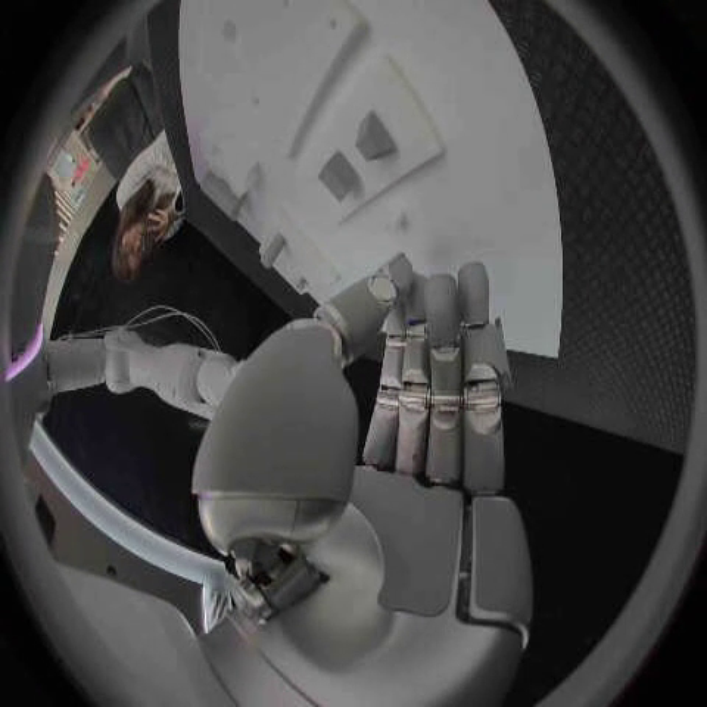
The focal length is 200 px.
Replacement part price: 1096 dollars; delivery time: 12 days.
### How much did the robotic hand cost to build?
Can't tell from the photo.

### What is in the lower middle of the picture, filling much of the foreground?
It is a grey robotic hand.

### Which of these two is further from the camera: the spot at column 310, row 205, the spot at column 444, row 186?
It would be the spot at column 310, row 205.

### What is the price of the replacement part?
The replacement part costs 1096 dollars.

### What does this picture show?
A fisheye view from a robot's wrist shows a grey mechanical hand reaching toward a white surface with several pale objects on it, with a long-haired person off to the left.

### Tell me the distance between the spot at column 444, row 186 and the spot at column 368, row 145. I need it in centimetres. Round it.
It's about 5 centimetres.

